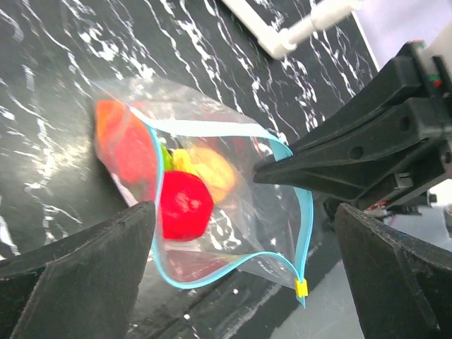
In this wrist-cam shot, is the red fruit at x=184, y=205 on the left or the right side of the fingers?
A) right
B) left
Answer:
B
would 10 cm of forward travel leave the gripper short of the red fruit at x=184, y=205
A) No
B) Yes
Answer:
A
